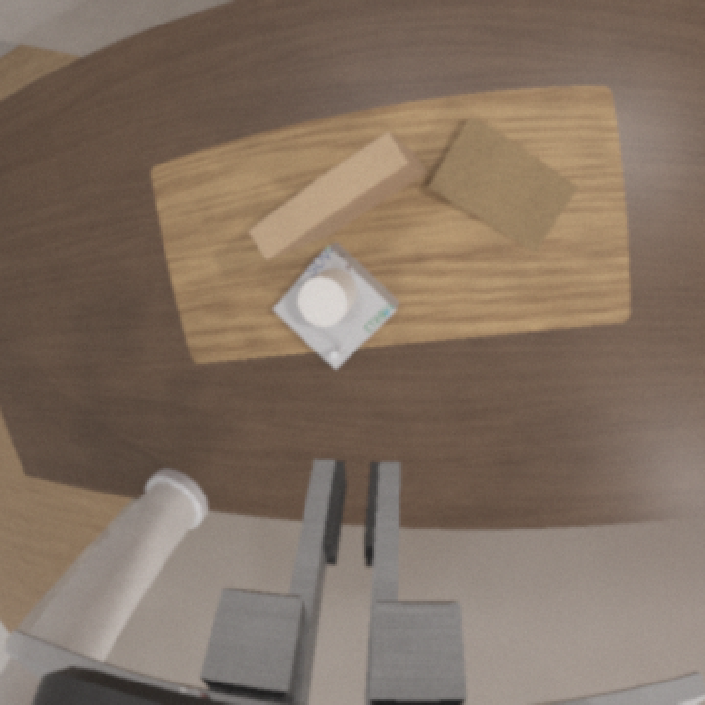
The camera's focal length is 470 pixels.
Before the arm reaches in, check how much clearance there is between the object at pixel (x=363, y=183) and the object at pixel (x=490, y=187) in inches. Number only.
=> 0.3
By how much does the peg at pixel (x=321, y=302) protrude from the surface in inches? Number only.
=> 1.7
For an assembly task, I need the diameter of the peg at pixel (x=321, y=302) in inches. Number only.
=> 1.6
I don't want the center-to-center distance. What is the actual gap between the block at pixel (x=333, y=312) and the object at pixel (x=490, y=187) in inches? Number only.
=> 3.8
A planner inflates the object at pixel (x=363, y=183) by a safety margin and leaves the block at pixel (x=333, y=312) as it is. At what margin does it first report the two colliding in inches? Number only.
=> 0.3
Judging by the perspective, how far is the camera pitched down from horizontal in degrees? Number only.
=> 66
